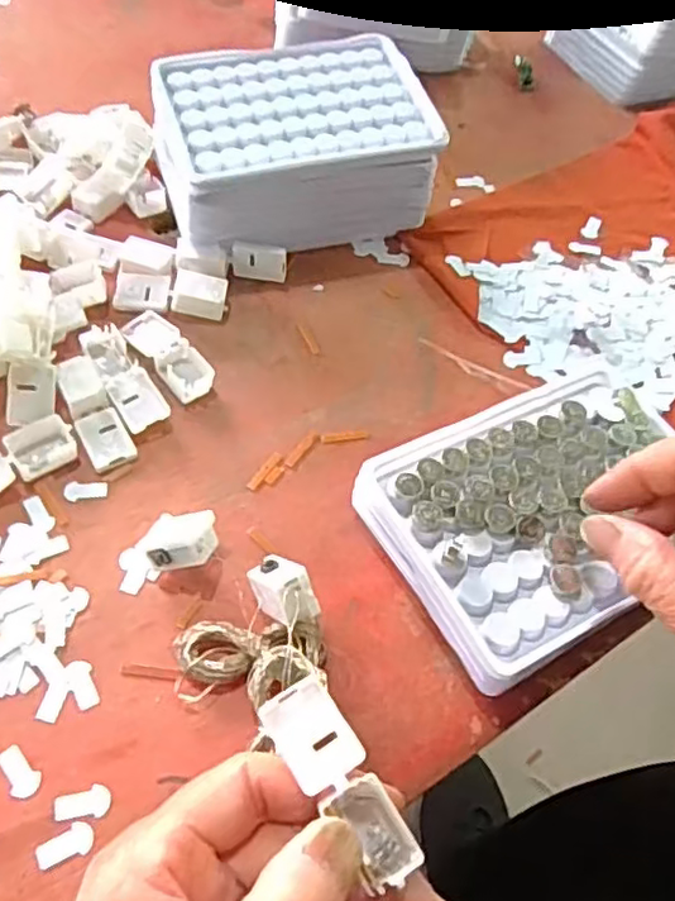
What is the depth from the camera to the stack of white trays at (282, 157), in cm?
39.9
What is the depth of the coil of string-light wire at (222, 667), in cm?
27.1
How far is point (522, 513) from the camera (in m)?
0.287
